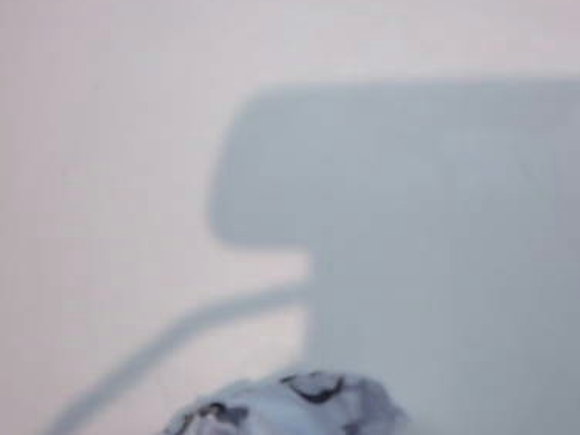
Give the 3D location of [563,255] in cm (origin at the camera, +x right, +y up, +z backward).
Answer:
(4.4, -0.6, -11.1)

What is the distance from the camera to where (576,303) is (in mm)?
109

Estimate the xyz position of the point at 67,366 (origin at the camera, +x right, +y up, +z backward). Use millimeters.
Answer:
(-38, -26, -123)

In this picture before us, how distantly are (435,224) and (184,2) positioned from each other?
59mm

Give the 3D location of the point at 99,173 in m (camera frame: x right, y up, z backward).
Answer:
(-0.033, 0.008, -0.127)

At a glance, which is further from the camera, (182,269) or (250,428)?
(182,269)

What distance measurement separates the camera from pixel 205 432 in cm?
9.8

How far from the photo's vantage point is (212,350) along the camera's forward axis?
119 mm

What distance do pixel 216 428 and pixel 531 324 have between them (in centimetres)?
5.2

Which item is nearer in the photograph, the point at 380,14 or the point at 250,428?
the point at 250,428

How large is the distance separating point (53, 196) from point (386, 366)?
65 mm

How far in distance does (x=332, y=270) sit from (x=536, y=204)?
35 mm

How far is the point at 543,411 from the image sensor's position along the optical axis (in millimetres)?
108

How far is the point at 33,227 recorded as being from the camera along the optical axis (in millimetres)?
127

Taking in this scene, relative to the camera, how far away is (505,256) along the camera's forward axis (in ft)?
0.369

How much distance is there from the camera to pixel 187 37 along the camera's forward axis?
5.02 inches

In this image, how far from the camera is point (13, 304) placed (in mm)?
126

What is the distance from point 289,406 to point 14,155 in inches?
2.68

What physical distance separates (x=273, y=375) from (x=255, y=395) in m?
0.013

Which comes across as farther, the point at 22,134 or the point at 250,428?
the point at 22,134

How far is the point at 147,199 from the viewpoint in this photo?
12.4 cm
